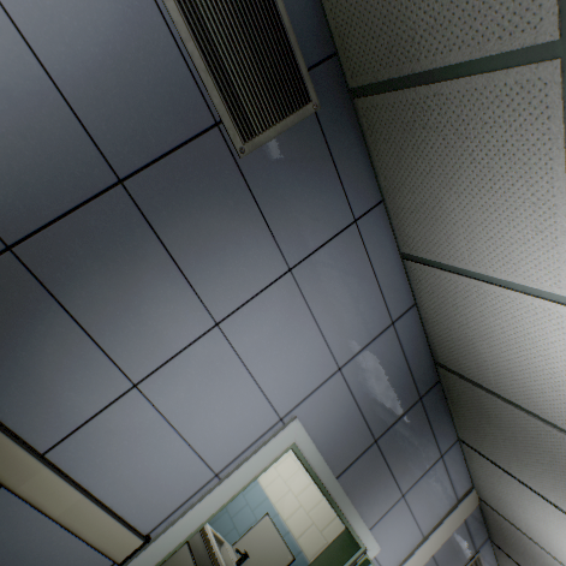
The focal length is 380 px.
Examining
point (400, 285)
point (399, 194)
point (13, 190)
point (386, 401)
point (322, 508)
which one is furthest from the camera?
point (322, 508)

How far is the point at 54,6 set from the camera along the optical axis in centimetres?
130

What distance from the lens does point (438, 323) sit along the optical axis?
8.47 feet

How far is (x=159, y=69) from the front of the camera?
151 centimetres

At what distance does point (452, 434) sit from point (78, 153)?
3513mm

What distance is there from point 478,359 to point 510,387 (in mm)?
222

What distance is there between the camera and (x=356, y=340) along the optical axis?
8.19 ft

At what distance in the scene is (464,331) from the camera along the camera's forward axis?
7.86 ft

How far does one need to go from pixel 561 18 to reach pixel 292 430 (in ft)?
7.27

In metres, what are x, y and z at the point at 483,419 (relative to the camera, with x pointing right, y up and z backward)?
(1.46, -1.00, -2.88)

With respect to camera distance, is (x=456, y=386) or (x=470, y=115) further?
(x=456, y=386)

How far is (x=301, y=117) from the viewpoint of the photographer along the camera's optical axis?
1862mm

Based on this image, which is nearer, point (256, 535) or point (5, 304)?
point (5, 304)

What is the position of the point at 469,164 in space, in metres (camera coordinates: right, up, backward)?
(0.78, 0.50, -1.65)

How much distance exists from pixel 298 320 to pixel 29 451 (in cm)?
142

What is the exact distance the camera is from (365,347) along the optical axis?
256 cm

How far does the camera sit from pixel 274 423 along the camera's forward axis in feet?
7.67

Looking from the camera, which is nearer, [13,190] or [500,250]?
[13,190]

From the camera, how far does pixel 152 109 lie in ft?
5.03

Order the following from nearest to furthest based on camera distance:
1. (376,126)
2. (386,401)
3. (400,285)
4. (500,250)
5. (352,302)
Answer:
(500,250), (376,126), (352,302), (400,285), (386,401)

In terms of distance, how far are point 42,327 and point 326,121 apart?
162 centimetres

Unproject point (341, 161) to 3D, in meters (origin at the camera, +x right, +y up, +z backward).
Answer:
(0.31, 0.64, -2.06)

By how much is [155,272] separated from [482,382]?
2192mm
